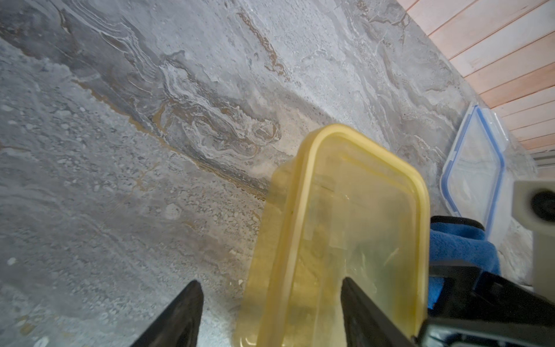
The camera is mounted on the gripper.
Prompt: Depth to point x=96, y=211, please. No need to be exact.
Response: 12 cm.

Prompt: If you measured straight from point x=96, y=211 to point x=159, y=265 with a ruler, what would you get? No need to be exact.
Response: 5 cm.

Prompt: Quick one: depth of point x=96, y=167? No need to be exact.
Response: 12 cm.

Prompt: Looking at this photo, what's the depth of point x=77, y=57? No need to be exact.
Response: 12 cm.

